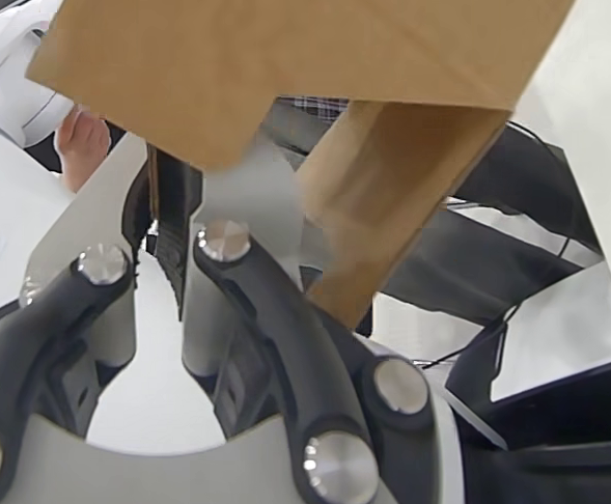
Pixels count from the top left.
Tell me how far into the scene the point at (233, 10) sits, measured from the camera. about 7.4 cm
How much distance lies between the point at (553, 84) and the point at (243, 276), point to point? about 48.8 cm
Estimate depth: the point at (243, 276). about 8.4 cm
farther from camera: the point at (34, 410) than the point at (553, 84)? no
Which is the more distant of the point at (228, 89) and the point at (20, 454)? the point at (228, 89)
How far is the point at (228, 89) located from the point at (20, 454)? about 6.0 cm
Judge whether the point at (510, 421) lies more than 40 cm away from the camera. yes
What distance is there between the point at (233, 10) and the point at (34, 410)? about 6.5 cm
